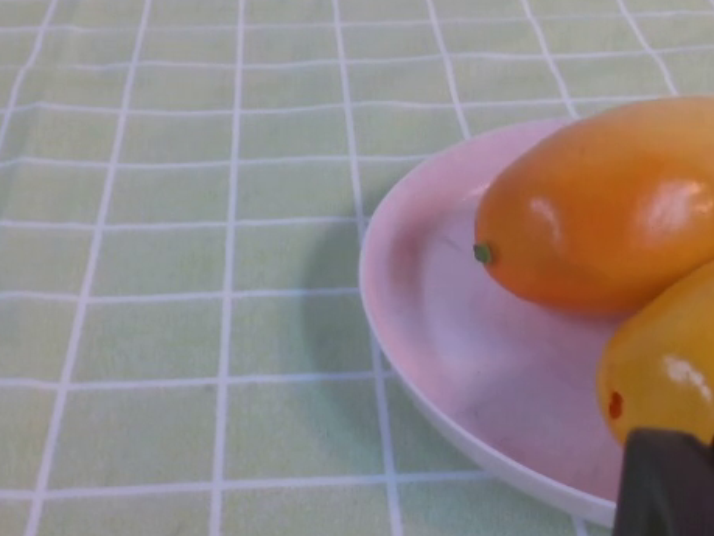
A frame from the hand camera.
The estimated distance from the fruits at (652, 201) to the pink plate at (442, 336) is 0.073 m.
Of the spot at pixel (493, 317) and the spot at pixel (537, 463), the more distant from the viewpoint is the spot at pixel (493, 317).
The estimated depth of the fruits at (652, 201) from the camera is 0.268 m.
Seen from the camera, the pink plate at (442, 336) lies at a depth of 0.293 m.
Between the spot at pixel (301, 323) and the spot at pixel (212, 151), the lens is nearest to the spot at pixel (301, 323).
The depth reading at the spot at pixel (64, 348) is 0.294 m.
